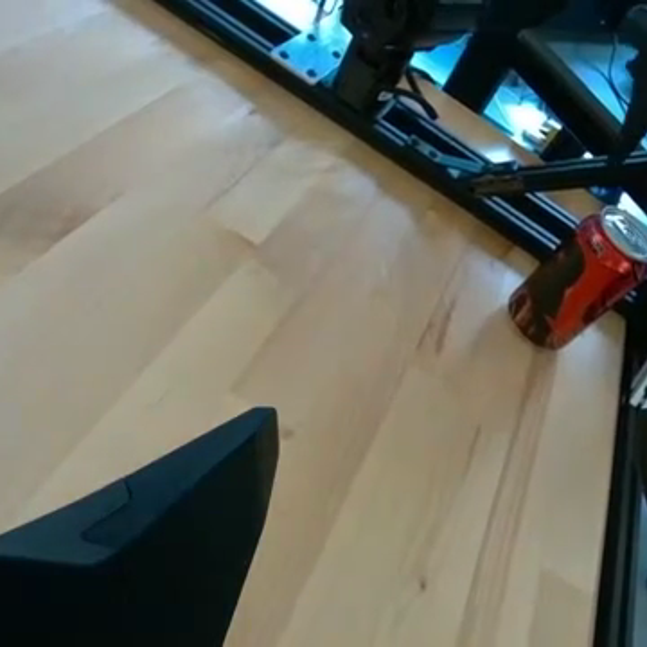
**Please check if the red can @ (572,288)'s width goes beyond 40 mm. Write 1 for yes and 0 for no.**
1

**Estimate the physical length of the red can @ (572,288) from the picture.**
Around 130 mm, longest side.

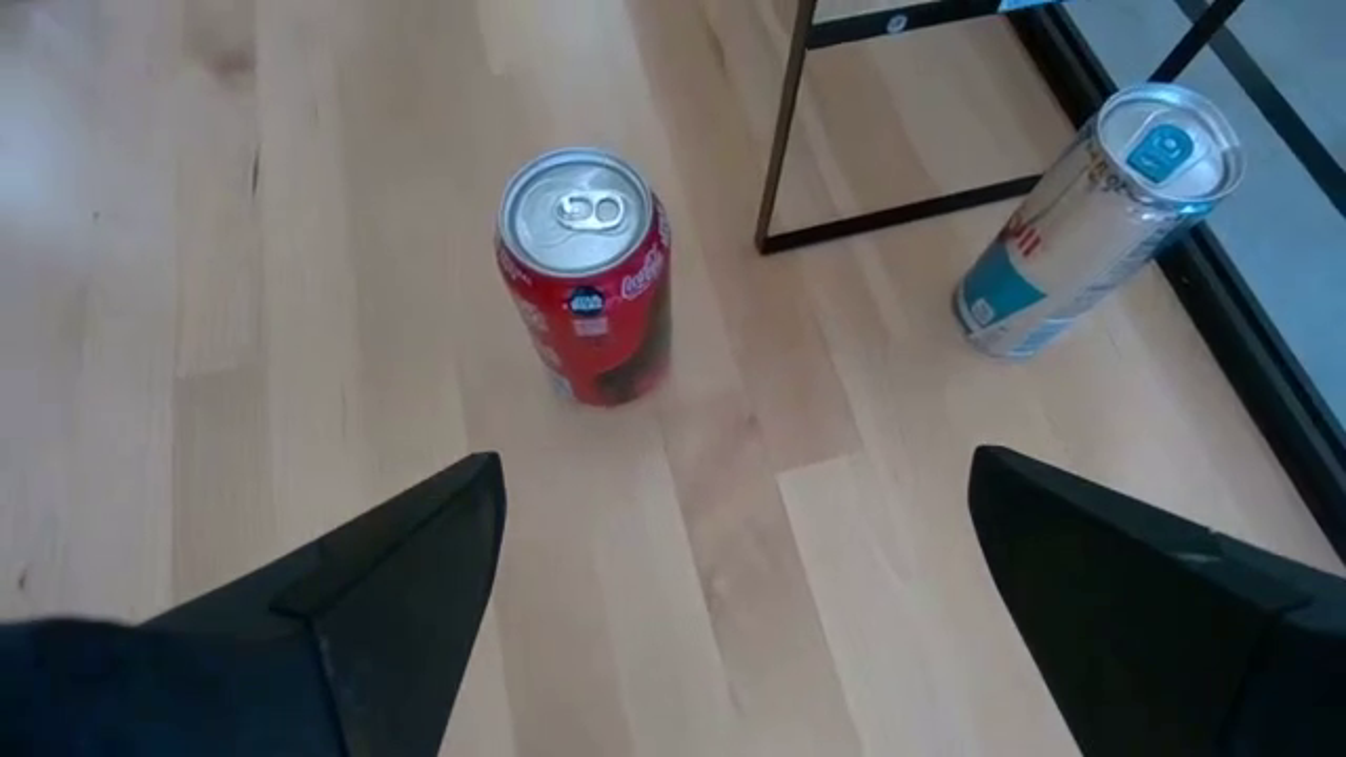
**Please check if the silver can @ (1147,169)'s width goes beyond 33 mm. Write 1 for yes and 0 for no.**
1

